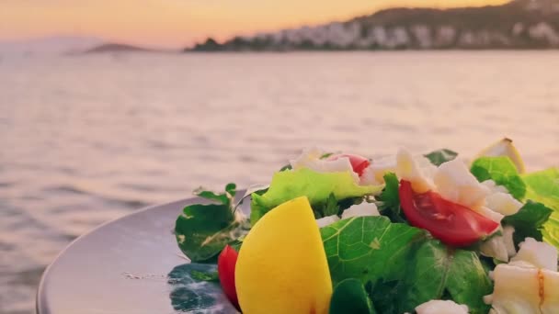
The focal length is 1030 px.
What would a ruler say the feta cheese at x=323, y=163 is, lengthwise?
Answer:
1.5 inches
how big is the red tomato slice at x=444, y=217 lengthwise
Answer:
1.9 inches
Estimate the camera's range to the red tomato slice at x=444, y=217.
Answer:
20.3 inches
